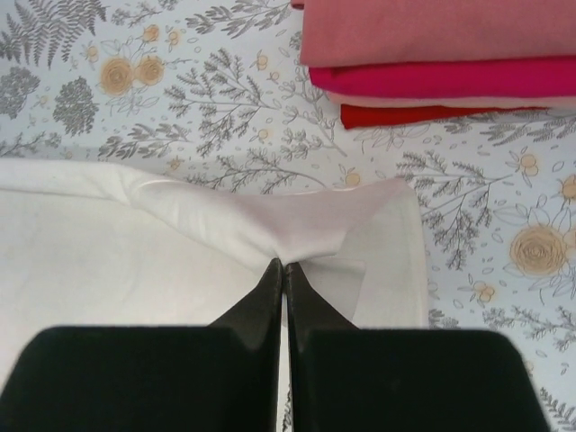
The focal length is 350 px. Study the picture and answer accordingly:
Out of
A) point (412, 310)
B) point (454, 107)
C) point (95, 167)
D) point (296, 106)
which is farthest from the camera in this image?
point (95, 167)

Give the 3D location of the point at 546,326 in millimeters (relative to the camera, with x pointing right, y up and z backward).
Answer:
(204, -84, -276)

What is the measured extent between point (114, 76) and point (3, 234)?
22.7 cm

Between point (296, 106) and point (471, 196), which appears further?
point (296, 106)

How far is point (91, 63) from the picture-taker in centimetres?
37.6

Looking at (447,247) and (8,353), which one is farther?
(8,353)

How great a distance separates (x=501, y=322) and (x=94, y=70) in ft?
1.51

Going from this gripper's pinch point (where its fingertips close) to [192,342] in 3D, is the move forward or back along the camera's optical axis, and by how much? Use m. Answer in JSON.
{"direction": "back", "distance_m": 0.116}

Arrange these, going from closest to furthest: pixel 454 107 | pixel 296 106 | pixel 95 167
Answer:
pixel 454 107, pixel 296 106, pixel 95 167

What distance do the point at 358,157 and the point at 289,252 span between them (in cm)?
18.1

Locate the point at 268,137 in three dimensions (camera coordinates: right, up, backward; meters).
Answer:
(-0.018, 0.077, -0.330)

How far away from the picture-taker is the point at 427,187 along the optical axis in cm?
29.7

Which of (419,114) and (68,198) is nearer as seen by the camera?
(419,114)

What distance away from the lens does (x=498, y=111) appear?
282 mm

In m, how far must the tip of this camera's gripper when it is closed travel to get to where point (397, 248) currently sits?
0.18

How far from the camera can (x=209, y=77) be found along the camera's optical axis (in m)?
0.34

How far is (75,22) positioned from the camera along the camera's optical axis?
0.38 meters

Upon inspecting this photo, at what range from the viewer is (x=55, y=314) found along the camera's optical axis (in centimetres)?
39.0

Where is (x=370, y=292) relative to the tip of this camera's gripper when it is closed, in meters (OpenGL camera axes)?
(0.072, -0.043, -0.153)

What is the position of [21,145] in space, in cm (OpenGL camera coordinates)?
(-30.6, 8.5, -40.0)

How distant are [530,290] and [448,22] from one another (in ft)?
0.69

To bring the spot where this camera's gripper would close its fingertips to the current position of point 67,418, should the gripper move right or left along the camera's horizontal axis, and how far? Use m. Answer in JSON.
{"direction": "left", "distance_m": 0.017}

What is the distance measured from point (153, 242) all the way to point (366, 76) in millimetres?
255

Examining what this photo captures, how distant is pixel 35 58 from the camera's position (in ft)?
1.29

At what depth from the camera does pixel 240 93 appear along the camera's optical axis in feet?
1.10

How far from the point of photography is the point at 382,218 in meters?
0.30

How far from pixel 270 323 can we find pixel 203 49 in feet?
1.10
